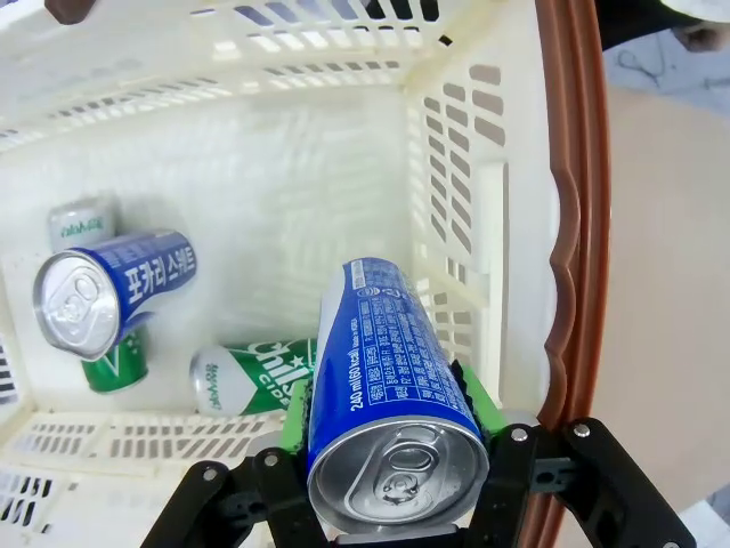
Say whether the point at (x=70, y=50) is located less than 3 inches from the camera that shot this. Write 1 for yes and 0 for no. 0
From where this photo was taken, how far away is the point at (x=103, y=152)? 10.1 inches.
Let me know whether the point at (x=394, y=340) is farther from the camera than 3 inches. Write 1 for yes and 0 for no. 1
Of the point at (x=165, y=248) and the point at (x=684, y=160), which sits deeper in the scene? Looks like the point at (x=684, y=160).
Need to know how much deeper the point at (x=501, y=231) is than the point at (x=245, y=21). By about 1.2 inches.
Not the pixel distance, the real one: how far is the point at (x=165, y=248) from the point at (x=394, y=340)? The distance is about 6.8 inches.
